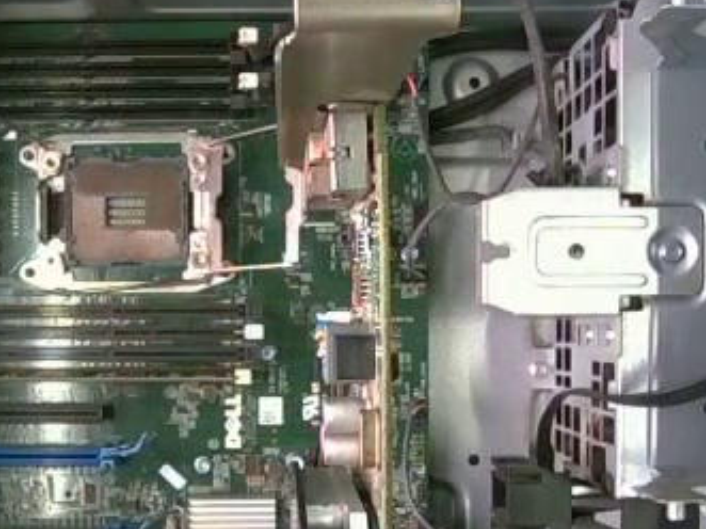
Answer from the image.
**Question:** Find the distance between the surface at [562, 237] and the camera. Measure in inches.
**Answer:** roughly 12.9 in

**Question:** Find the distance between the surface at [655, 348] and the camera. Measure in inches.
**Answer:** roughly 12.9 in

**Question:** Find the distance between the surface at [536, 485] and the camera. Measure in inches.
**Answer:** roughly 12.9 in

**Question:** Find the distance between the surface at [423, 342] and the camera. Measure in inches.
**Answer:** roughly 15.8 in

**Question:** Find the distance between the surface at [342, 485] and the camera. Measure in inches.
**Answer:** roughly 5.8 in

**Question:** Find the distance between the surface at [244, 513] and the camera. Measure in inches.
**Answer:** roughly 15.1 in

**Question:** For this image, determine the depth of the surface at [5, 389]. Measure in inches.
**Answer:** roughly 15.3 in

